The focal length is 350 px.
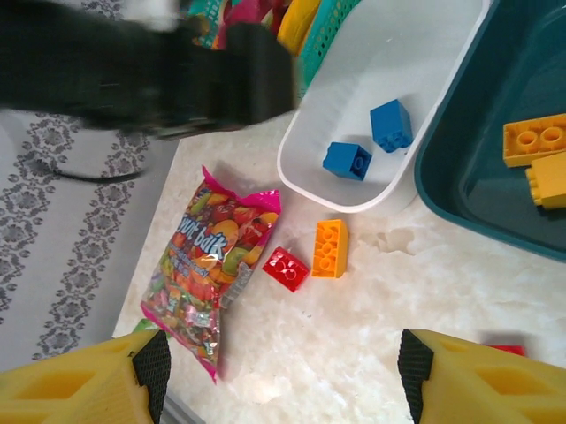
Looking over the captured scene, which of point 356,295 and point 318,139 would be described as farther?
point 318,139

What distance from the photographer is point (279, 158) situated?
403mm

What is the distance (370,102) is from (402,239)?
7.05 inches

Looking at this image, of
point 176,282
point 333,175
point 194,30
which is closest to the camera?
point 194,30

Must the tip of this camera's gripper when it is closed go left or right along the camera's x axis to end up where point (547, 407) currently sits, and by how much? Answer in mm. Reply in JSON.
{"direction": "right", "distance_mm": 43}

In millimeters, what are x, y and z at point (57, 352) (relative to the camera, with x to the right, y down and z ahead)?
(-428, 260, 652)

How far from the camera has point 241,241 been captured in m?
0.432

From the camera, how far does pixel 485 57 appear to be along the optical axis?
0.967 feet

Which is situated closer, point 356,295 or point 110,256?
point 356,295

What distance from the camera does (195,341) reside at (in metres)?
0.449

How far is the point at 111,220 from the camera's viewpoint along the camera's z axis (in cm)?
69.9

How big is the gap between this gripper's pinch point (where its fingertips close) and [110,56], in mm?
162

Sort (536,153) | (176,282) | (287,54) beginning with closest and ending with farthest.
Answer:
(287,54) < (536,153) < (176,282)

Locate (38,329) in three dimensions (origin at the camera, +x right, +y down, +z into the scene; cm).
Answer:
(-44.5, 20.8, 62.5)

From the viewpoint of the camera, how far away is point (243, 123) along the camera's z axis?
0.677ft

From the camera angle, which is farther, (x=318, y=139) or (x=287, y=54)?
(x=318, y=139)

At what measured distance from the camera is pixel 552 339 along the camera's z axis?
250 millimetres

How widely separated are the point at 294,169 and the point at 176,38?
0.227 meters

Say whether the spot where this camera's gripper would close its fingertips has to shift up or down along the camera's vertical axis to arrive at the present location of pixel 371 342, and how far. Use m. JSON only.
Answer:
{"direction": "down", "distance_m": 0.088}

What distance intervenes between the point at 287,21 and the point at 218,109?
343 millimetres

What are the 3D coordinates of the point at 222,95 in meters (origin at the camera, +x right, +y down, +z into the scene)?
(-0.035, -0.069, 0.200)

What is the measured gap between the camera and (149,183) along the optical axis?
747 mm

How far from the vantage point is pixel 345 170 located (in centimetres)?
37.6

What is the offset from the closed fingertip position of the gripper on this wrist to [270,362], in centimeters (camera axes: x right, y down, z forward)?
(-1.6, 13.7, 31.4)

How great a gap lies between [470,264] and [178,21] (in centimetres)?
28.9

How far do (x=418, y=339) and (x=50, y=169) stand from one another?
70.5cm

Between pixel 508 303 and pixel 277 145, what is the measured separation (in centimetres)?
35.2
